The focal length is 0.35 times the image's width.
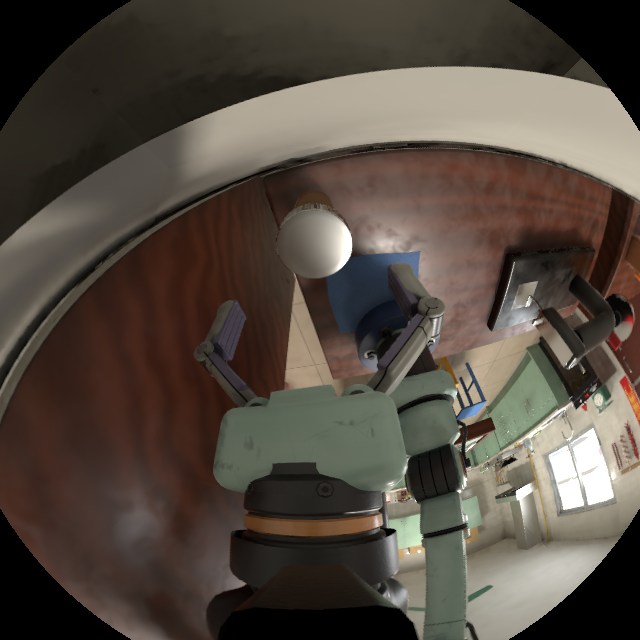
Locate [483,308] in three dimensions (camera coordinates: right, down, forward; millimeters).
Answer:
(368, -26, 410)

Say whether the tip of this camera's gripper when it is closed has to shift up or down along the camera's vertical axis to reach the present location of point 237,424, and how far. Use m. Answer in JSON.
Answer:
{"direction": "down", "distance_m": 0.047}

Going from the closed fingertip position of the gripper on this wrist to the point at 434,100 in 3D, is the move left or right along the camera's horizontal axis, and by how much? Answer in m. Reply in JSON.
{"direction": "right", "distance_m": 0.019}

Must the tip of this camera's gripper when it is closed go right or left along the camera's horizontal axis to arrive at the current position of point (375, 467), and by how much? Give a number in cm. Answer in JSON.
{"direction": "right", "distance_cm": 1.8}

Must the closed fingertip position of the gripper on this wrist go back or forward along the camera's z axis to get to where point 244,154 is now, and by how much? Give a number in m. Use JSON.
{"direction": "back", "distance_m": 0.085}

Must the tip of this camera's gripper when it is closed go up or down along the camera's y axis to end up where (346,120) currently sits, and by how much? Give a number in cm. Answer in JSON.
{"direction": "up", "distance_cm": 2.1}

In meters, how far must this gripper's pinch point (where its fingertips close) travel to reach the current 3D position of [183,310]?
0.11

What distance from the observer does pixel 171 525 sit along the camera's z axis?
7.7cm

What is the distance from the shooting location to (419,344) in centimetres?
7.9

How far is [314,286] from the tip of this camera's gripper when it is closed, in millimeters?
246

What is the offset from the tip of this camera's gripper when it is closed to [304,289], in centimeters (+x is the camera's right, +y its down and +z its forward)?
(-2.1, -3.5, 24.6)

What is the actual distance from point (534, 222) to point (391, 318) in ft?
1.22

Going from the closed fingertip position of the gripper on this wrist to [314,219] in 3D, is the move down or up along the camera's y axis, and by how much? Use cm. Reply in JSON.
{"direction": "up", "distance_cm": 6.2}

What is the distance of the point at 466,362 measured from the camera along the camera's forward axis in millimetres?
1806

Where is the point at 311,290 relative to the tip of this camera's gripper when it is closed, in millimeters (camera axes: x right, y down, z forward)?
(-9, -34, 248)

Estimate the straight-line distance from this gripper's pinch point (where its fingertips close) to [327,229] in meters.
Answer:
0.07

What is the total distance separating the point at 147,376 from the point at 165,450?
51 millimetres

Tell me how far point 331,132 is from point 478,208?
36.2cm

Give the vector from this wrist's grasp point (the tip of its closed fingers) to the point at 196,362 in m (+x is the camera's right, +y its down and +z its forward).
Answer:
(-0.098, 0.052, 0.037)

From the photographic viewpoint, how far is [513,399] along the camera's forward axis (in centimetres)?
198.6
